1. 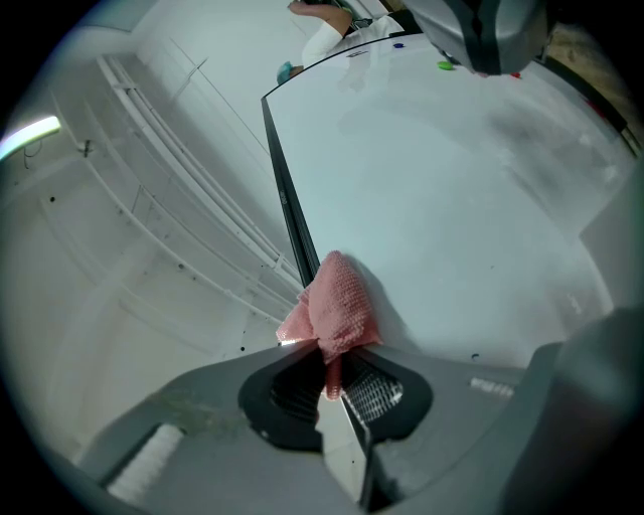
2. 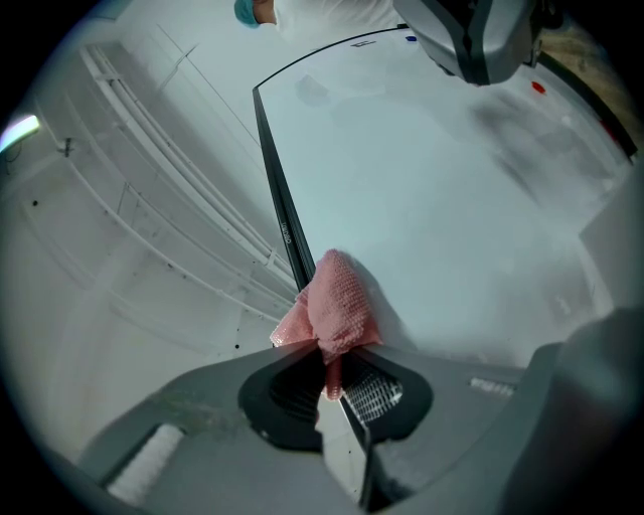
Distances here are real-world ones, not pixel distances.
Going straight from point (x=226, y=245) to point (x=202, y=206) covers 3.0 ft.
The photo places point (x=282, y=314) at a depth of 8.5 ft.
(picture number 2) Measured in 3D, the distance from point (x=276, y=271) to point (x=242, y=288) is 2.6 ft.
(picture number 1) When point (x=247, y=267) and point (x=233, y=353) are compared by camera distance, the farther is point (x=247, y=267).
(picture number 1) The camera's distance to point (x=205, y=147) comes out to 4.1 ft.
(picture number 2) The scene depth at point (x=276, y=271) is 5.8 ft.
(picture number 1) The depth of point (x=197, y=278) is 5.5 ft.
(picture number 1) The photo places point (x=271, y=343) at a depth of 7.1 ft.
